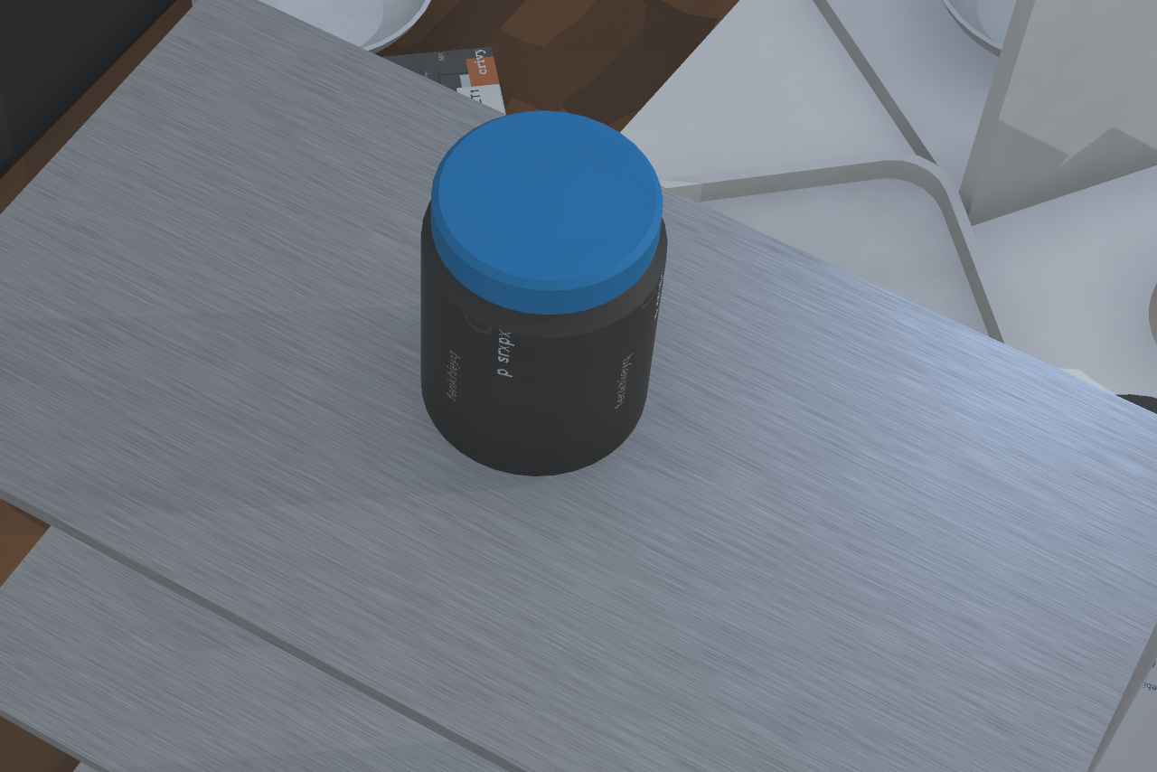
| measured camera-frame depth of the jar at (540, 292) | 63 centimeters. |
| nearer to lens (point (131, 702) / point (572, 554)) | Point (572, 554). |
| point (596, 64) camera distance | 130 centimeters. |
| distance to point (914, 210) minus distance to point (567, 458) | 55 centimeters. |
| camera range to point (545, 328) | 64 centimeters. |
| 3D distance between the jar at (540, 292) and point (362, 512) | 11 centimeters. |
